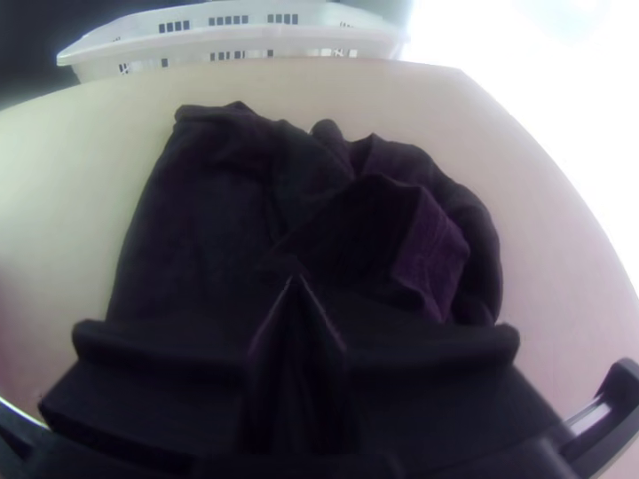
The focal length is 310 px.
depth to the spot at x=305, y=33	33.2 centimeters
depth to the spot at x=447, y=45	63.0 centimeters
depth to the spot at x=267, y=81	29.7 centimeters
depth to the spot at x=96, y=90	25.2 centimeters
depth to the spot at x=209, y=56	32.0 centimeters
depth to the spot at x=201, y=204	17.8 centimeters
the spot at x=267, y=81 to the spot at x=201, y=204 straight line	19.3 centimeters
